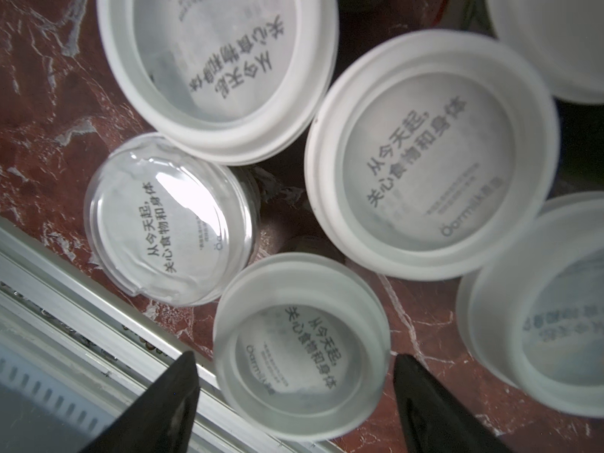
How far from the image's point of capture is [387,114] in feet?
0.259

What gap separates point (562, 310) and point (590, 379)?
2.4cm

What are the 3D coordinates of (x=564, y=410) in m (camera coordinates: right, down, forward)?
(0.089, 0.058, 0.090)

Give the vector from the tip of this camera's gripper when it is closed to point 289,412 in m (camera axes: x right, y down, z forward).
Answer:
(-0.003, 0.019, 0.005)

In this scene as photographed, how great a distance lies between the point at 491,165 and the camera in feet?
0.254

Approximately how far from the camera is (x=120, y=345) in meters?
0.196

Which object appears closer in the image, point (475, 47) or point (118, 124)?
point (475, 47)

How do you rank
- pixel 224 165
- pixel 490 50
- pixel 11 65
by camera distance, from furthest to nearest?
pixel 11 65 → pixel 224 165 → pixel 490 50

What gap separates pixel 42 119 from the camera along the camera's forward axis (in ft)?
0.518

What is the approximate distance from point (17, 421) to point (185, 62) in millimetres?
332

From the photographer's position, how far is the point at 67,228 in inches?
6.95

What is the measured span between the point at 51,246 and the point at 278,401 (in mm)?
198

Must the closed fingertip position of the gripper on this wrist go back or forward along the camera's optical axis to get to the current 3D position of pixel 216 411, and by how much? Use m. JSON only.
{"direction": "forward", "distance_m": 0.109}

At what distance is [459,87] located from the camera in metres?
0.073

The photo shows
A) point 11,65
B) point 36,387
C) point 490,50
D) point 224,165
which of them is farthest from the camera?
point 36,387

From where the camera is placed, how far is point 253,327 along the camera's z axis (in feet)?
0.318

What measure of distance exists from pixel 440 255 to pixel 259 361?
0.248 feet

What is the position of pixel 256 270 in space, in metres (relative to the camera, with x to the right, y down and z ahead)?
(-0.018, 0.016, 0.096)

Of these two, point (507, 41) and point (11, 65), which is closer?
point (507, 41)

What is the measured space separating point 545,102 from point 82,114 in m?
0.223

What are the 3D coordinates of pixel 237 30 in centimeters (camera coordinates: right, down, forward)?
(-2.0, -5.7, 7.8)

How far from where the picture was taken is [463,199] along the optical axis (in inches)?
3.24

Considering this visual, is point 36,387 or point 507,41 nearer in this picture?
point 507,41

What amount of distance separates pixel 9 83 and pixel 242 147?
0.191m

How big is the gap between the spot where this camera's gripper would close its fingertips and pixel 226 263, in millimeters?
48

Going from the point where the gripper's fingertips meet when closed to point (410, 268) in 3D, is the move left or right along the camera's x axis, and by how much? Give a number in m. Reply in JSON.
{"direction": "right", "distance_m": 0.036}

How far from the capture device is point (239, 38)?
0.257 ft
